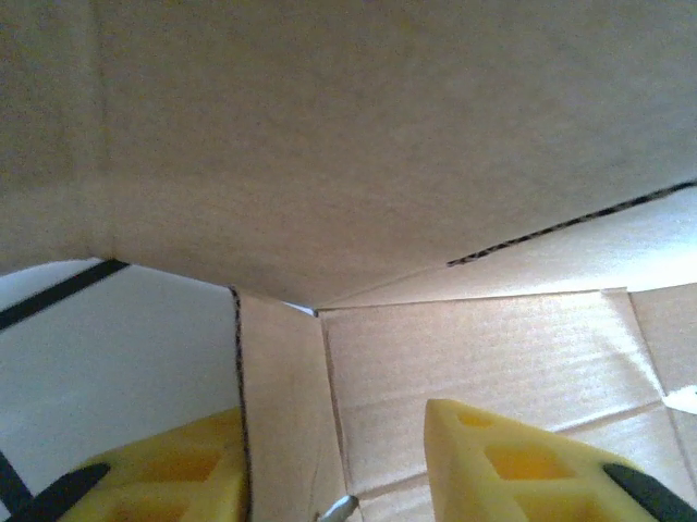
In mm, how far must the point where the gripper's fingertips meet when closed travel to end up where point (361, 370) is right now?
27

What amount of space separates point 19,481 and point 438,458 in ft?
0.264

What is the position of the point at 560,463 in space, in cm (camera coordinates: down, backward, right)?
(3.2, -6.7, 3.4)

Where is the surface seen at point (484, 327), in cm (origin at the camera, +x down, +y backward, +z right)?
(2.2, -14.6, 4.7)

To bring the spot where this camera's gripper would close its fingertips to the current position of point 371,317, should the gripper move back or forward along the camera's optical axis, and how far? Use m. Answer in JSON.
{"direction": "forward", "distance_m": 0.034}

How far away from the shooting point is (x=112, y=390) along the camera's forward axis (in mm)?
93

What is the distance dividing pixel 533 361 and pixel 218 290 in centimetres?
11.0

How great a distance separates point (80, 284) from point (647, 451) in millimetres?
198

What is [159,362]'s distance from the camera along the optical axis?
0.098m

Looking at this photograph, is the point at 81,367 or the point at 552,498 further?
the point at 81,367

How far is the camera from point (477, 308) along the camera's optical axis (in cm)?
14.7

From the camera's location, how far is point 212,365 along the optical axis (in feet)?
0.339

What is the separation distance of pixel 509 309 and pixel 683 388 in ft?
0.332

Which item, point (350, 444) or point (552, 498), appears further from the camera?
point (350, 444)

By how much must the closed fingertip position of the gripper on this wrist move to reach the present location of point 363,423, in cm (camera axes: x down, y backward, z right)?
(0.9, -2.2, 0.3)

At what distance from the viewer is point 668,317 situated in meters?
0.198

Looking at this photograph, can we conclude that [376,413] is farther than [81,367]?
Yes

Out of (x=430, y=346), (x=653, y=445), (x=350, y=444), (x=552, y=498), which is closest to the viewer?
(x=552, y=498)

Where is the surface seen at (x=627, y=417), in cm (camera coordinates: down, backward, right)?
(5.9, -16.4, 10.8)

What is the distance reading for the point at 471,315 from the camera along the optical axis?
0.475ft

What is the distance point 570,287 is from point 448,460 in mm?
111

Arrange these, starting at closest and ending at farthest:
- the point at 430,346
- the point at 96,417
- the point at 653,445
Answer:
the point at 96,417 < the point at 430,346 < the point at 653,445

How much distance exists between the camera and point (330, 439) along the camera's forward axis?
0.349ft

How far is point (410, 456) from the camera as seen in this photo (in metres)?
0.118

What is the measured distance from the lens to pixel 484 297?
0.484 ft

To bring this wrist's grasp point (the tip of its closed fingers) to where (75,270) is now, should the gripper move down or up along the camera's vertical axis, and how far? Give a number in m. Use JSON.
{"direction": "up", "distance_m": 0.033}

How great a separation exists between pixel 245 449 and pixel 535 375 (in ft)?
0.377
